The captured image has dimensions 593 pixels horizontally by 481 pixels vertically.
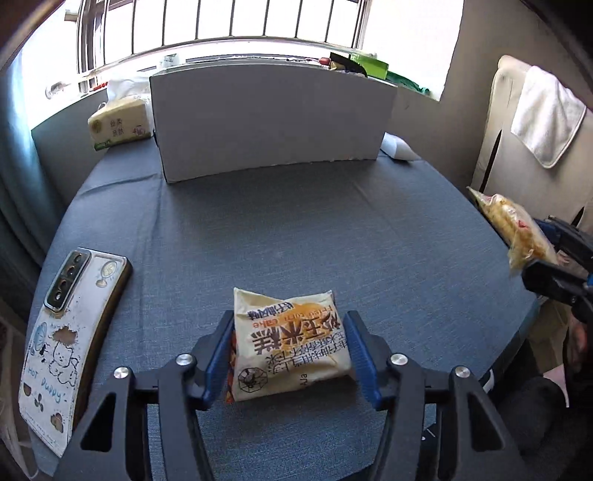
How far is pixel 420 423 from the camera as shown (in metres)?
0.04

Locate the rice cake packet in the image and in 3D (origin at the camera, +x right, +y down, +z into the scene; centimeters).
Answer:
(289, 340), at (-0.1, 4.0, 10.2)

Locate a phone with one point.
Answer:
[70, 348]

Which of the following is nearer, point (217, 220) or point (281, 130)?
point (217, 220)

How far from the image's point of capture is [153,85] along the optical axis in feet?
0.41

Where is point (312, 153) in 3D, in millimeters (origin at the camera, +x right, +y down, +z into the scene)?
(24, -124, 254)

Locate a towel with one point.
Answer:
(547, 111)

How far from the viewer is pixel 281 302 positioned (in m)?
0.11

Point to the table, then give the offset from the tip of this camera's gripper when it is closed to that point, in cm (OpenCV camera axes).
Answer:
(297, 222), offset (0.4, -6.3, 5.9)

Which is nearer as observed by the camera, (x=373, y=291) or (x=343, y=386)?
(x=343, y=386)

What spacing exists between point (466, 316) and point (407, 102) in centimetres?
63.4

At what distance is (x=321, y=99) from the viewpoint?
0.20 meters

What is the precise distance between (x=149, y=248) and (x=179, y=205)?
0.05m

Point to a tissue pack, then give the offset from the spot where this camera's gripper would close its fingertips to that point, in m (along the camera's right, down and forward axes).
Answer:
(121,124), offset (-0.292, -0.260, 0.125)

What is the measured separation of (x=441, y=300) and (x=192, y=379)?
0.18 meters

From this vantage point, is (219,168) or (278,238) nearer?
(278,238)

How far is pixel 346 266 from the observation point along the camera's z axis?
0.542ft

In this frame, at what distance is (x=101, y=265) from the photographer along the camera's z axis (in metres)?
0.13

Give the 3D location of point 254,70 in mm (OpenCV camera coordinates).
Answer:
(-34, -168, 152)

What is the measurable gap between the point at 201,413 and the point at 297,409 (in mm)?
51

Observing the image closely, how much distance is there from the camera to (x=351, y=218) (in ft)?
0.66

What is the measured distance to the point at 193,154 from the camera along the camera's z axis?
19.8 centimetres
